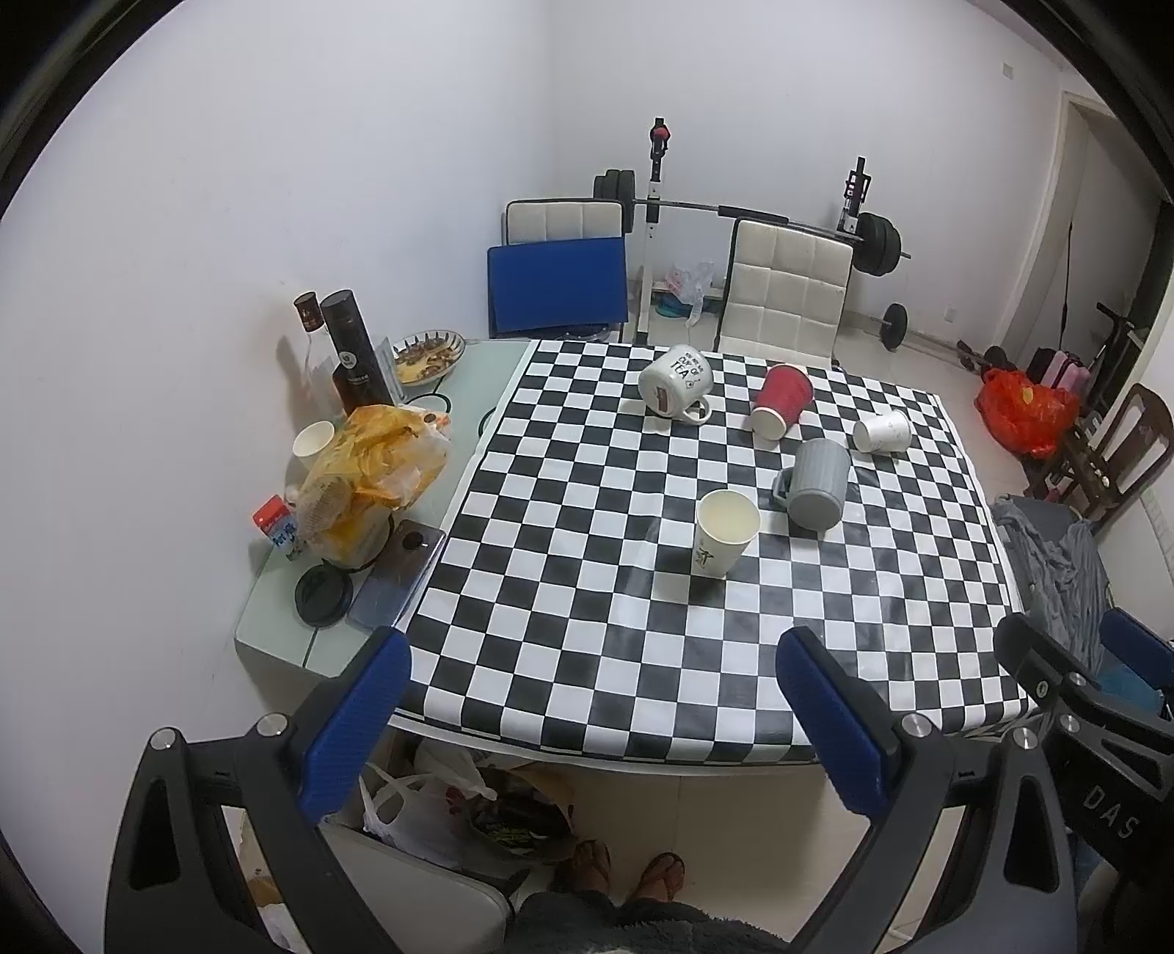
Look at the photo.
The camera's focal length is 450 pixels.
Q1. Suppose the left side of the image were blacked out. Would the small white cup at pixel (315, 439) be hidden? Format: JSON
A1. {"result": "yes"}

Q2. Would pulling the grey mug at pixel (813, 488) toward the small white cup at pixel (315, 439) mean dragging it to the right in the image? Format: JSON
A2. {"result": "no"}

